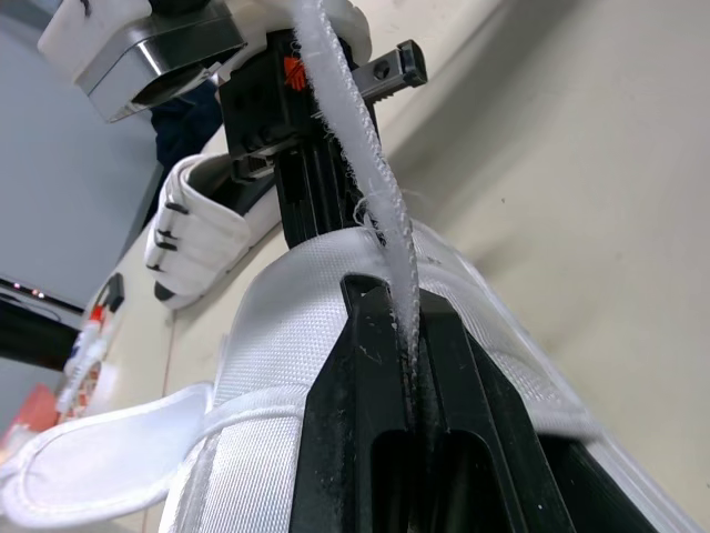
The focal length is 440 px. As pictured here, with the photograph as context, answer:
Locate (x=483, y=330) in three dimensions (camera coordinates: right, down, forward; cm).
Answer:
(2.7, 1.4, 9.5)

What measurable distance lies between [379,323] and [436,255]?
0.063m

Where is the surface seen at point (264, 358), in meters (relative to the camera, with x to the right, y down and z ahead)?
(-0.023, 0.023, 0.109)

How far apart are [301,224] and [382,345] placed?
0.106 meters

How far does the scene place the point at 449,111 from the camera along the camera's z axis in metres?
0.232

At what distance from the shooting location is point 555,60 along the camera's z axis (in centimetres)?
19.3

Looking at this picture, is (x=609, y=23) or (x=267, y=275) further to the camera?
(x=609, y=23)

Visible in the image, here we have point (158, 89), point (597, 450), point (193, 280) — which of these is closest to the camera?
point (597, 450)

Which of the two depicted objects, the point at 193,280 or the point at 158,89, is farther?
the point at 193,280

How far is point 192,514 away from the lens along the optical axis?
3.28 inches

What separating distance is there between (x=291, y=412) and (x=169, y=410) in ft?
0.314

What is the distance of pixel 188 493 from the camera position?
9.0 cm

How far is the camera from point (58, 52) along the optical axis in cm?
11.6

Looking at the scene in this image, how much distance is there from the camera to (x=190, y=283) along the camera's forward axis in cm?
35.6

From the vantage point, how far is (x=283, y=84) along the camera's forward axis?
0.149 metres

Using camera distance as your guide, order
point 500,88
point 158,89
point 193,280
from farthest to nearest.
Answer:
1. point 193,280
2. point 500,88
3. point 158,89

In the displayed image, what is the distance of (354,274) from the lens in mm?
111

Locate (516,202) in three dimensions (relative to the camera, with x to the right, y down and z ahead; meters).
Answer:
(0.062, -0.025, 0.172)

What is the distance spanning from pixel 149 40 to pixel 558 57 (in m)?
0.169

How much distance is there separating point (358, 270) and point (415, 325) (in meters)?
0.039

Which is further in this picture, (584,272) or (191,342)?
(191,342)

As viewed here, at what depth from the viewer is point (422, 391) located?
6.6cm

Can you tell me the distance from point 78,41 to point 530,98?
17.1 centimetres
